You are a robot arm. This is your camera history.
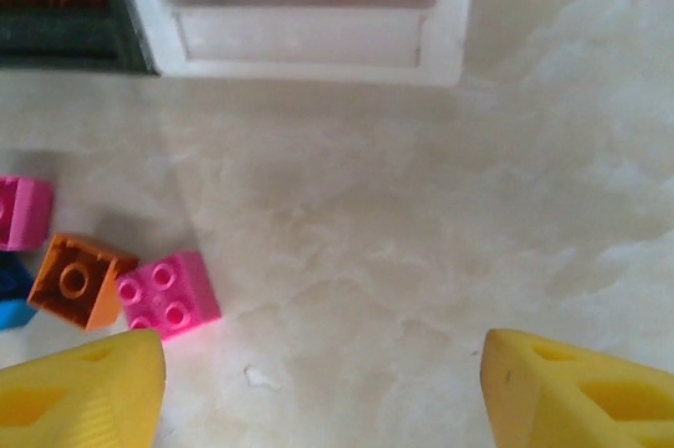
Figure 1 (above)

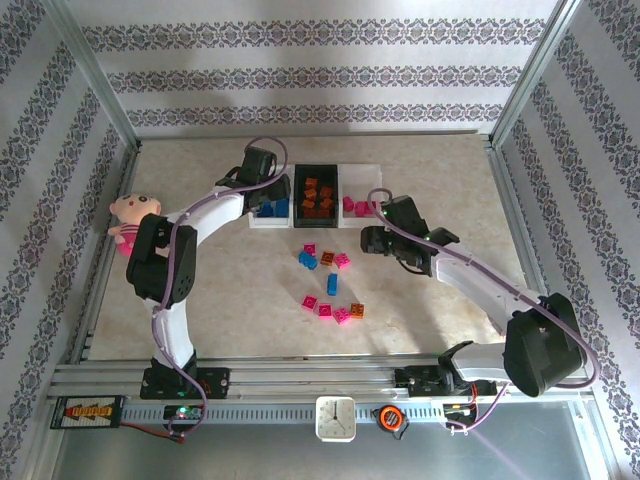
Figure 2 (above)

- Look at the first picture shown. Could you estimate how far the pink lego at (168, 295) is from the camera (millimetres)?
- 196 millimeters
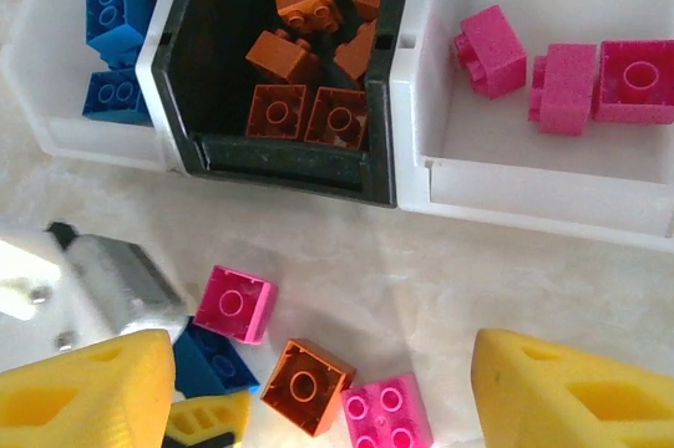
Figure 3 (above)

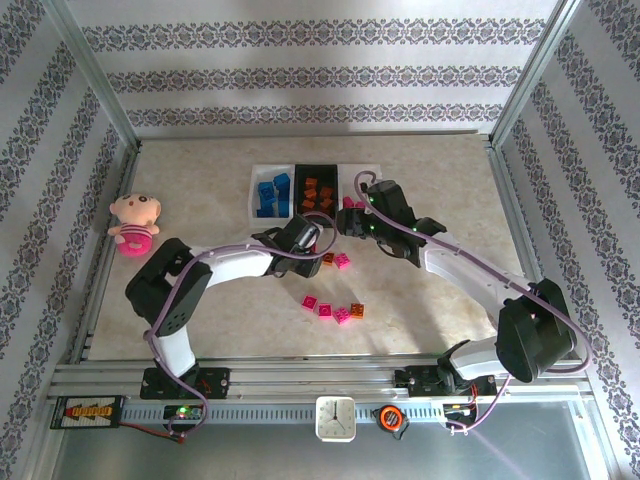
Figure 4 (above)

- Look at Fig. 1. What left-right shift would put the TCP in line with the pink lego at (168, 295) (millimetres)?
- left 61 millimeters
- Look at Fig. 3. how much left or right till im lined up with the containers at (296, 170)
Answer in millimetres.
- left 11 millimeters
